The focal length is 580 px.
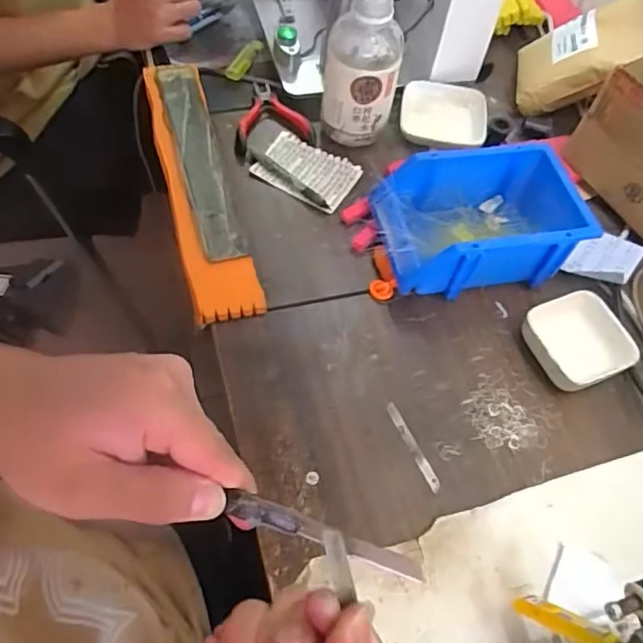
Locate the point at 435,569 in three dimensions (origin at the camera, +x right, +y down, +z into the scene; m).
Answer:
(0.085, 0.185, 0.431)

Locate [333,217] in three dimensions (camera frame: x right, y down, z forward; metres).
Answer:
(0.012, -0.109, 0.605)

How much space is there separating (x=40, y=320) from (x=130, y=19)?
546 mm

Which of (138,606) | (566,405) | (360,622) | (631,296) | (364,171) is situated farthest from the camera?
(364,171)

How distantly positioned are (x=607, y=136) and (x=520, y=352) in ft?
0.839

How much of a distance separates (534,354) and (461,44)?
1.296ft

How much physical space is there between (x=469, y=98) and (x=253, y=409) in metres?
0.481

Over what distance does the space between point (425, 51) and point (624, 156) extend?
10.37 inches

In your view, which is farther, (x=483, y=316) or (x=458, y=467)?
(x=483, y=316)

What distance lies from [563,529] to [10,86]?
31.22 inches

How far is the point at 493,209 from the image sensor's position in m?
0.626

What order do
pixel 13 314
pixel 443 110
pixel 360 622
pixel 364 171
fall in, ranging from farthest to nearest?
1. pixel 443 110
2. pixel 364 171
3. pixel 13 314
4. pixel 360 622

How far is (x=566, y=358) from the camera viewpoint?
1.670 feet

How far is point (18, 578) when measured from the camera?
0.999ft

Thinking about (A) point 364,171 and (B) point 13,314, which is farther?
(A) point 364,171

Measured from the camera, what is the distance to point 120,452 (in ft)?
0.832

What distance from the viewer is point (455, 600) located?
0.421m

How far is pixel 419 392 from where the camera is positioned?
1.670 feet

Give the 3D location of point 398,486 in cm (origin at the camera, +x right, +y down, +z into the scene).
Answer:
(6.1, 13.2, 46.1)

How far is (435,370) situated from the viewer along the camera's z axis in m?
0.518

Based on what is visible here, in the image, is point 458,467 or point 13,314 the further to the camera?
point 458,467

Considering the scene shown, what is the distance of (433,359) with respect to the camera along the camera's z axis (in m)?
0.523

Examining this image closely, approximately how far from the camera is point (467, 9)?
2.132ft
